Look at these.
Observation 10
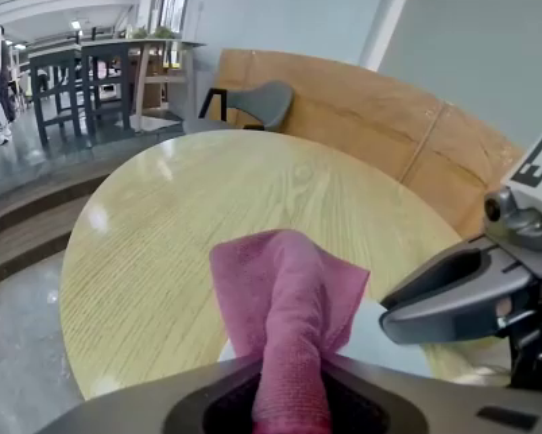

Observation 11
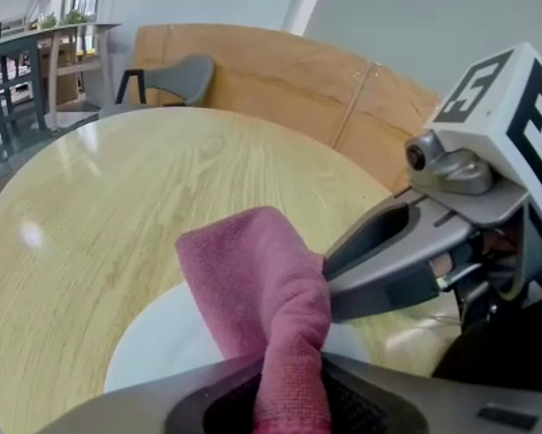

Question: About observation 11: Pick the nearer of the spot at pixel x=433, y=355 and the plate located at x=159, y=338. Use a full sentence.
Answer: For the spot at pixel x=433, y=355 versus the plate located at x=159, y=338, closer to the camera is the plate located at x=159, y=338.

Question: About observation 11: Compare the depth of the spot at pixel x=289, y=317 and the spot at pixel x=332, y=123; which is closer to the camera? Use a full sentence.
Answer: In the comparison between the spot at pixel x=289, y=317 and the spot at pixel x=332, y=123, the closer to the camera is the spot at pixel x=289, y=317.

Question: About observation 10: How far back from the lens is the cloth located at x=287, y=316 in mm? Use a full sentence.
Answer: Looking through the camera, the cloth located at x=287, y=316 is about 94 mm away.

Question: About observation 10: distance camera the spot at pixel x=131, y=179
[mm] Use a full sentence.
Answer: The spot at pixel x=131, y=179 is at a depth of 222 mm.

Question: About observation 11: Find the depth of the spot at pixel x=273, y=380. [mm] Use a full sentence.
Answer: The distance between the lens and the spot at pixel x=273, y=380 is 62 mm.

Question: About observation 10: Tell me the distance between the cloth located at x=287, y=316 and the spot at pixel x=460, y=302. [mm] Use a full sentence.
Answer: From the cloth located at x=287, y=316 to the spot at pixel x=460, y=302 it is 99 mm.

